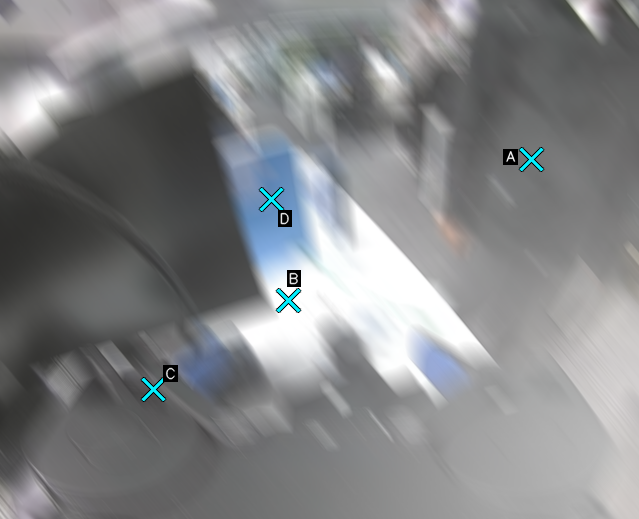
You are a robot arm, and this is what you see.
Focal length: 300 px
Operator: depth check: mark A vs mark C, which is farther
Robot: mark A
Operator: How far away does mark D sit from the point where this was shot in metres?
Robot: 0.501 meters
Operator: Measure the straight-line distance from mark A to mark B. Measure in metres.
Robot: 0.514 meters
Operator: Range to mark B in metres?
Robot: 0.526 meters
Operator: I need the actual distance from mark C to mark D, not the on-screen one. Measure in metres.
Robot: 0.449 meters
